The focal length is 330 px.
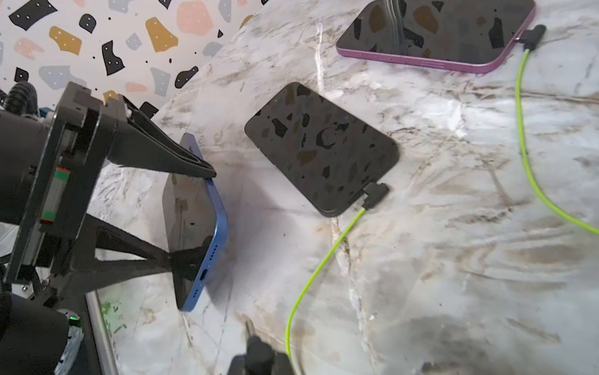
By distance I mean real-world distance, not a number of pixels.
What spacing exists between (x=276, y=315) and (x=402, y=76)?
0.670ft

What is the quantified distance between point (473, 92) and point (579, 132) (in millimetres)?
65

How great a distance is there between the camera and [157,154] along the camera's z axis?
0.179 m

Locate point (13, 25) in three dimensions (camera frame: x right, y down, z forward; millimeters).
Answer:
(-373, -197, 382)

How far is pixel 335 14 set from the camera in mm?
389

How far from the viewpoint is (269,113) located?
316 mm

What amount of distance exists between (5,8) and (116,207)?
28.4 centimetres

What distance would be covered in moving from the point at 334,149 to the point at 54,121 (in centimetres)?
18.4

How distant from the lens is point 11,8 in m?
0.376

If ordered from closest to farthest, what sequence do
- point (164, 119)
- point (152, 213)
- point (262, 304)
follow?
point (262, 304), point (152, 213), point (164, 119)

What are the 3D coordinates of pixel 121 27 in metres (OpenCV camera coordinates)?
(-0.268, -0.224, 0.459)

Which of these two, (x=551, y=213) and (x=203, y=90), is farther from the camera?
(x=203, y=90)

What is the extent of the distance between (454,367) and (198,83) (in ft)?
1.362

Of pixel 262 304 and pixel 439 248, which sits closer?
pixel 439 248

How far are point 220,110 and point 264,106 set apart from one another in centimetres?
8.0

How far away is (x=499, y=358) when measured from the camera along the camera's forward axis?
15.9 centimetres

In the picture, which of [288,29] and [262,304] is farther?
[288,29]

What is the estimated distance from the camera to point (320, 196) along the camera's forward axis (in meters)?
0.241

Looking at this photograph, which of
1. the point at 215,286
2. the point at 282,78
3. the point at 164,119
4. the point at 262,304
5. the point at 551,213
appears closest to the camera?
the point at 551,213

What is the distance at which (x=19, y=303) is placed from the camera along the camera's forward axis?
22.3 cm

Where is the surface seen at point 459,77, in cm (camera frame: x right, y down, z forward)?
(11.7, -7.7, 25.9)

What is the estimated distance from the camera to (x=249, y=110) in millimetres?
353

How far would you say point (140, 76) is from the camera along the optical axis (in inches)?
19.63
